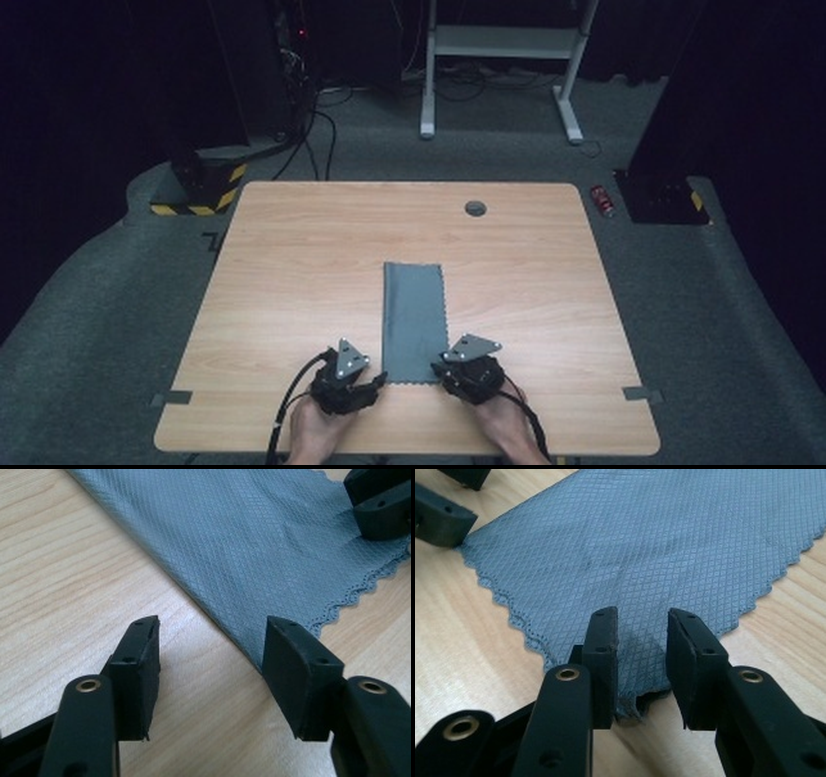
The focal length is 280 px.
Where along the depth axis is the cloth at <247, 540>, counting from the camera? Close to 14.3 centimetres.
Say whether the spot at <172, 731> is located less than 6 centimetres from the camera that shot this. Nope
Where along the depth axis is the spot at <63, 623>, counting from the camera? Its depth is about 11.5 centimetres.
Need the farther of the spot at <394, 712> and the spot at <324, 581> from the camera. The spot at <324, 581> is further away.
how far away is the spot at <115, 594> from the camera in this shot It's 12.4 centimetres away.
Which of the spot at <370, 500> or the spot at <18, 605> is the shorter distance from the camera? I'd say the spot at <18, 605>.
